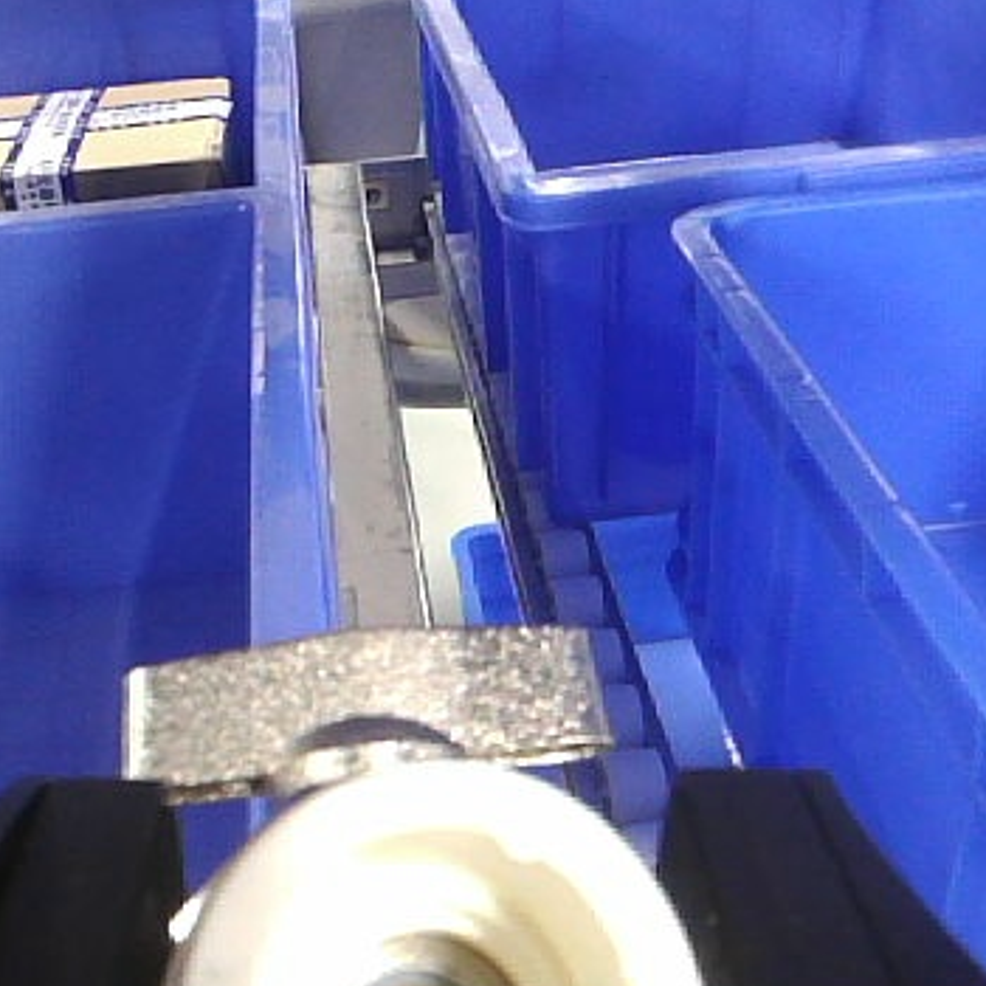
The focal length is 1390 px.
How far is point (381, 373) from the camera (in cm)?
75.0
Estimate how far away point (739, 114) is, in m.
1.023
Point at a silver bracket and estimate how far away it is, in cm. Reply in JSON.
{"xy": [294, 716], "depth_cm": 11.8}
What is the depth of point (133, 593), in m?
0.581
